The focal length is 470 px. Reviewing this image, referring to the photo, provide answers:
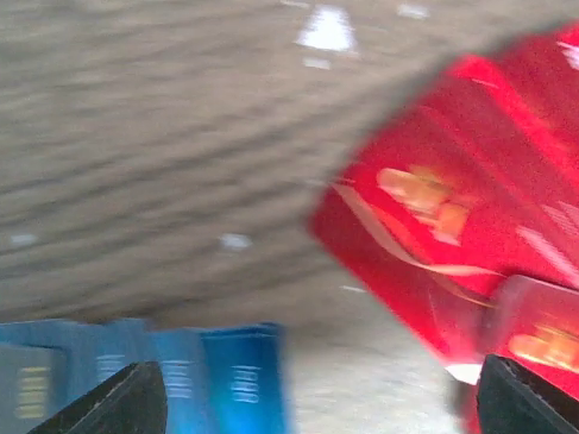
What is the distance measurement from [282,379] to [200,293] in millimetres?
39

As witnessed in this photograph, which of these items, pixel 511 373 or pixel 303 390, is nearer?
pixel 511 373

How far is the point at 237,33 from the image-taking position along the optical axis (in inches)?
6.34

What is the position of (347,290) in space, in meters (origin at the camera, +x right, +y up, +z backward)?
(0.020, -0.025, -0.156)

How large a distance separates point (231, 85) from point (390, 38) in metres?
0.058

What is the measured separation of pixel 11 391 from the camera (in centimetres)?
15.3

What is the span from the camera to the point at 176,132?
159mm

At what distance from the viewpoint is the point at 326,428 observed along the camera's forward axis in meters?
0.153

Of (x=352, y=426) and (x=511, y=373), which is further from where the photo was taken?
(x=352, y=426)

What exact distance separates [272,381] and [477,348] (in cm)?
6.7

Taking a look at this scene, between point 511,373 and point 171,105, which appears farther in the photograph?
point 171,105

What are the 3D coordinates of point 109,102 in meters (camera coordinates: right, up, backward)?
(-0.060, 0.038, -0.160)

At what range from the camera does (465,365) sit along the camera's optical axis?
0.148 metres

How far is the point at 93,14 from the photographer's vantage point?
0.162m

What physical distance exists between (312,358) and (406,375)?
32 millimetres

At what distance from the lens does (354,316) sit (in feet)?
0.509

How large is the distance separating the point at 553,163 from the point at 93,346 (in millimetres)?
158

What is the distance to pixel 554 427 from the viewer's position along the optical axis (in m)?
0.063

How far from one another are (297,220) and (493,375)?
0.085 meters

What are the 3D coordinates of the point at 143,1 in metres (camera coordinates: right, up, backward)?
(-0.050, 0.074, -0.162)

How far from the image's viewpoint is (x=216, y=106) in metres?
0.160
